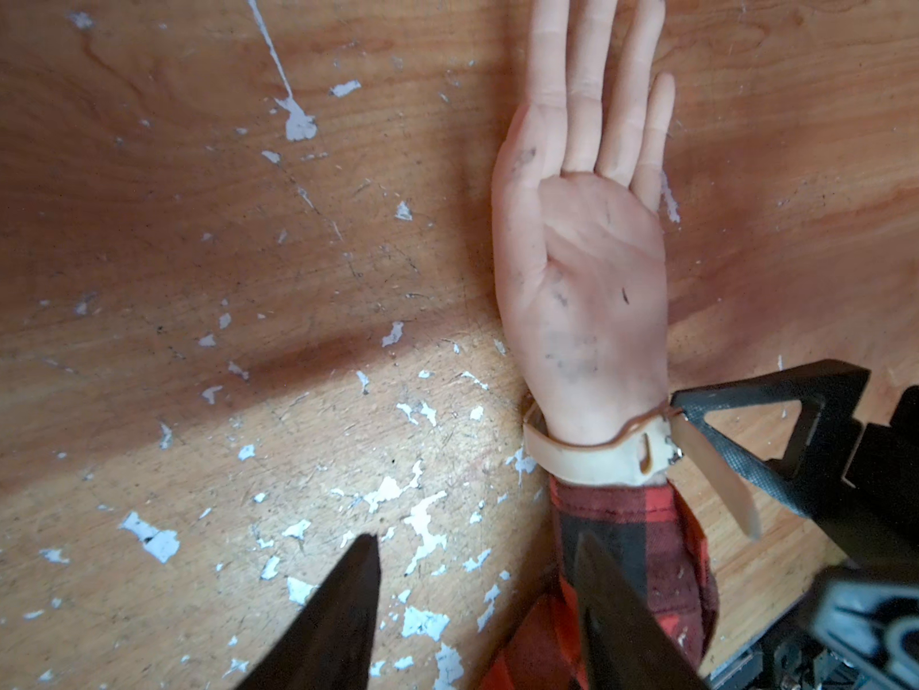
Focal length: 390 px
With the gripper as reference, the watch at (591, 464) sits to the right.
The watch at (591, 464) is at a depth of 158mm.
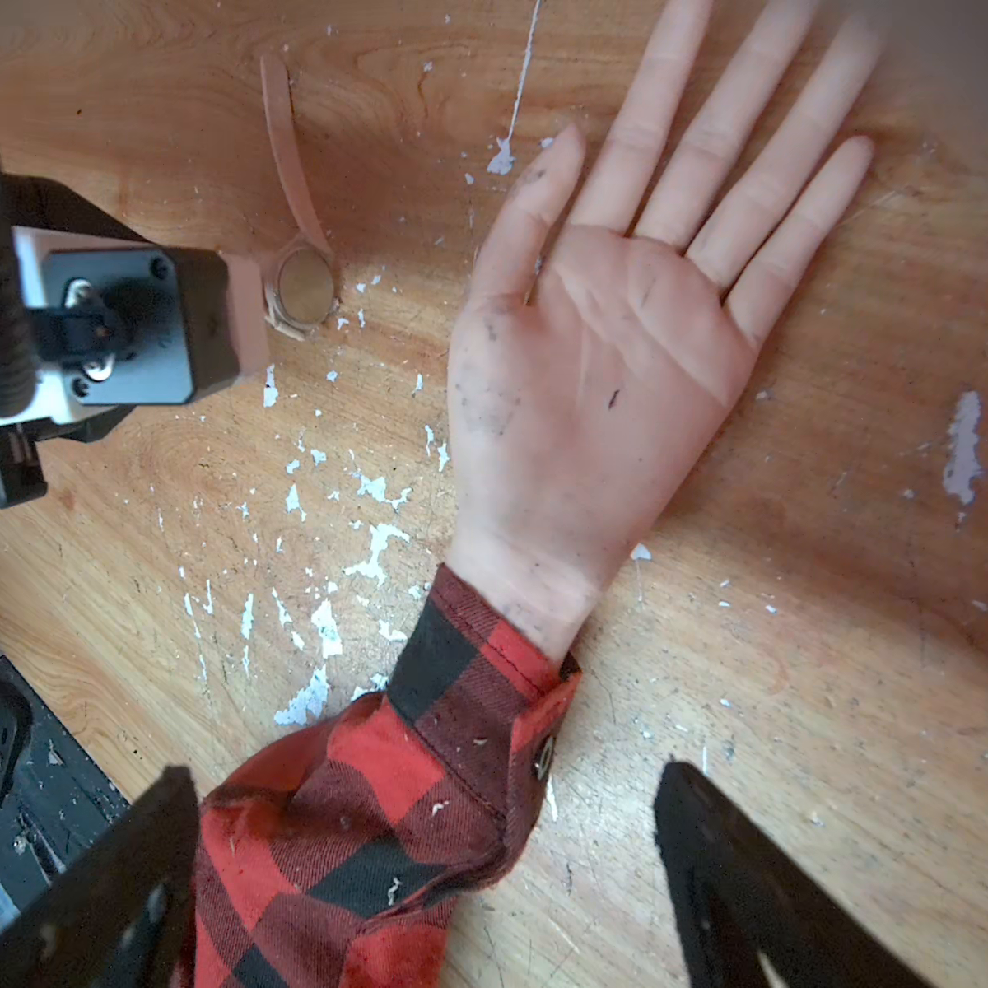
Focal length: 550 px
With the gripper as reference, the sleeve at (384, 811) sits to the left.
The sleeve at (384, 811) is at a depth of 171mm.
